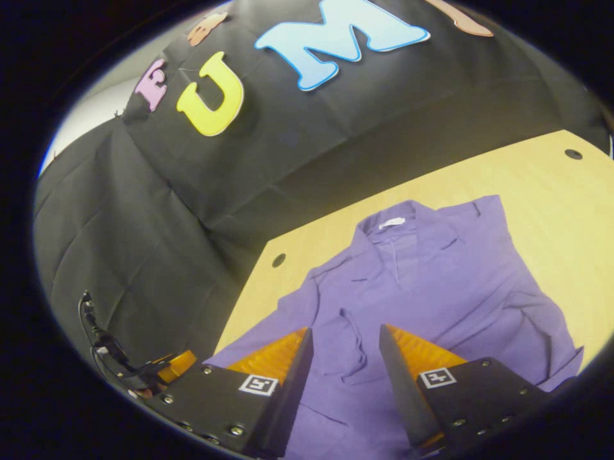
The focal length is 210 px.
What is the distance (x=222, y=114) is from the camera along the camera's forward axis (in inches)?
19.18

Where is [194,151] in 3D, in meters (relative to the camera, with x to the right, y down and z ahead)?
(-0.432, -0.330, 0.628)

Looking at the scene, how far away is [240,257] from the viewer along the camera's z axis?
1.014 m

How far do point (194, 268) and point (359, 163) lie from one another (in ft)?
3.553

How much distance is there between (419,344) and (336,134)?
19.26 inches

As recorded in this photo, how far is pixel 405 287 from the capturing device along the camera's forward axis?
0.248m

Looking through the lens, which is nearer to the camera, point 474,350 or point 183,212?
point 474,350

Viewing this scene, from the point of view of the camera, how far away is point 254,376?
6.7cm

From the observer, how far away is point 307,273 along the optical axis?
1.343 feet

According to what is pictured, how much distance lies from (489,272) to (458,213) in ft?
0.516

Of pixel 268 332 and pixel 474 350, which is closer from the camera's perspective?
pixel 474 350

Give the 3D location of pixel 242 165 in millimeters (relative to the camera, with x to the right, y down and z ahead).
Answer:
(-213, -232, 608)

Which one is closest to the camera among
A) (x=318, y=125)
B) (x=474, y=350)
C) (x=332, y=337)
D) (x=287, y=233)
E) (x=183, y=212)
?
(x=474, y=350)

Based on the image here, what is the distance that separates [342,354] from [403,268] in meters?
0.175

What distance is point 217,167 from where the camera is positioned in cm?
64.4

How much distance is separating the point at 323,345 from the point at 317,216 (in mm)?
474

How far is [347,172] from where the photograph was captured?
1.664ft

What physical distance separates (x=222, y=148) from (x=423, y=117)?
586 mm

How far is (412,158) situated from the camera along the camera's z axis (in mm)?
422

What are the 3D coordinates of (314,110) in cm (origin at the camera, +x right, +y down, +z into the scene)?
(0.7, -32.2, 41.0)

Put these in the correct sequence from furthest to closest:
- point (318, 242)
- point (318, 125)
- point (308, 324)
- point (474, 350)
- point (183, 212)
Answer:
1. point (183, 212)
2. point (318, 242)
3. point (318, 125)
4. point (308, 324)
5. point (474, 350)

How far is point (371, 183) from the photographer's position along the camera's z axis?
0.512 meters

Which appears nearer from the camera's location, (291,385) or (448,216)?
(291,385)
